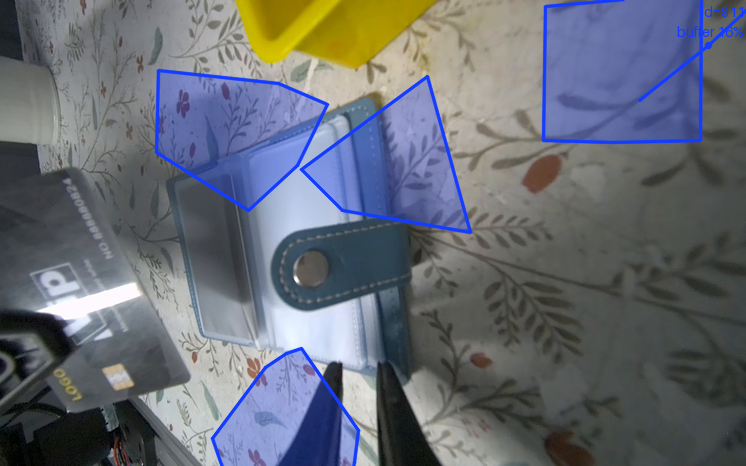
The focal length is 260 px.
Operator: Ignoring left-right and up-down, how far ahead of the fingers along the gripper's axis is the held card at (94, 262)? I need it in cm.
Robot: 1.5
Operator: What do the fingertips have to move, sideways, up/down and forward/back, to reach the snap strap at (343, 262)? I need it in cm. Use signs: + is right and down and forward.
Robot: -0.6, -4.6, 0.1
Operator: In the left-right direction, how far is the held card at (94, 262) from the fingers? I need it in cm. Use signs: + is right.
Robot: -9.6
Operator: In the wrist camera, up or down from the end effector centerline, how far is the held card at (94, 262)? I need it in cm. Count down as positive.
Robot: -3.6
